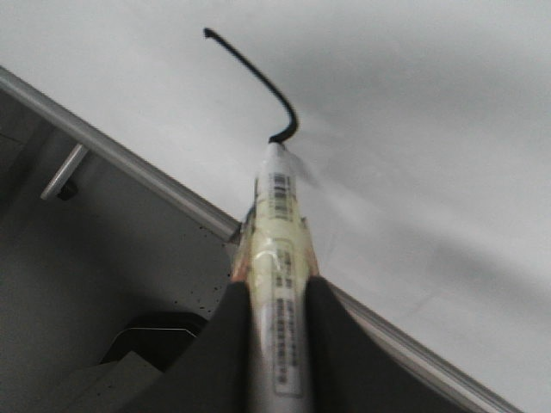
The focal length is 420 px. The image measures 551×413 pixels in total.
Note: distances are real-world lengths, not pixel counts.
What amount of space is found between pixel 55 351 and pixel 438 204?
1.218 meters

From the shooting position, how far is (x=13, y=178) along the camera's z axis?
1.143m

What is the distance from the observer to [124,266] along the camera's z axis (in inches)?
43.86

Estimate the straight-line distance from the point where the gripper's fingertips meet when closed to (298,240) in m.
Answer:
0.020

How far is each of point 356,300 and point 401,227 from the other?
0.064m

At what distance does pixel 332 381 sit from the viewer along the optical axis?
2.87 inches

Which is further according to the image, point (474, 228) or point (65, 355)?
point (65, 355)

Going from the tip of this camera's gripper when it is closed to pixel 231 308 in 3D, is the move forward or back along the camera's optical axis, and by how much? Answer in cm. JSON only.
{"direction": "back", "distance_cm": 2.2}

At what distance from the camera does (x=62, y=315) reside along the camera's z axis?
3.661 ft

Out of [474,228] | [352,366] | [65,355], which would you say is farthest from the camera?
[65,355]

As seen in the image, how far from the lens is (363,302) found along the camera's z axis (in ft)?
0.669

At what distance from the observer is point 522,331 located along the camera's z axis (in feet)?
0.513

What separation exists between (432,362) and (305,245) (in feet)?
0.406

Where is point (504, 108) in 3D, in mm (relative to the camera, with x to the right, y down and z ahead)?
(58, -23, 109)

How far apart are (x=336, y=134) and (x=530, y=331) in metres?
0.101

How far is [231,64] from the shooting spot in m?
0.150

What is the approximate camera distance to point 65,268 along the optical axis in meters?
1.136

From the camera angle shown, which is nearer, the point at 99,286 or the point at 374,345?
the point at 374,345

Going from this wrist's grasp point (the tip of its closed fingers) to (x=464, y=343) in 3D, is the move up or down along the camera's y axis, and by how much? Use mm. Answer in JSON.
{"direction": "down", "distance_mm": 30}

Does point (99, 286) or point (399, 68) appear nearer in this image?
point (399, 68)

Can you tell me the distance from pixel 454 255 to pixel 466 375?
81 mm

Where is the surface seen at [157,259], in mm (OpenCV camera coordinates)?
(-316, 162, 1104)

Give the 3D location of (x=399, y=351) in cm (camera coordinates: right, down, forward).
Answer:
(5.9, 7.5, 20.8)

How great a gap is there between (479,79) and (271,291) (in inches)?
2.93

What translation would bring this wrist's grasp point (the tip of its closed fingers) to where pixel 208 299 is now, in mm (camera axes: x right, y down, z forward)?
(-178, 227, 950)

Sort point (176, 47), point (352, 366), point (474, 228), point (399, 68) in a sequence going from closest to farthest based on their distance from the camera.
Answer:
point (352, 366) → point (399, 68) → point (474, 228) → point (176, 47)

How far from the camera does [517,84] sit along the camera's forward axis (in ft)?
0.339
